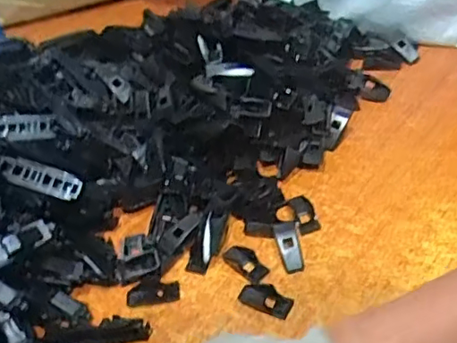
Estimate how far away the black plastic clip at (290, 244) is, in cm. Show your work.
Edges: (282, 222), (296, 272)
Actual size ≈ 4.2 cm
Size in pixels = √((296 − 282)² + (272 − 222)²) = 52 px
Focal length ≈ 560 px
Distance = focal length × actual size ÷ size in pixels = 560 × 4.2 ÷ 52 = 45.2 cm
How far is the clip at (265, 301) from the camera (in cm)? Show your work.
Edges: (242, 288), (291, 310)
Actual size ≈ 4.0 cm
Size in pixels = √((291 − 242)² + (310 − 288)²) = 54 px
Distance = focal length × actual size ÷ size in pixels = 560 × 4.0 ÷ 54 = 41.5 cm
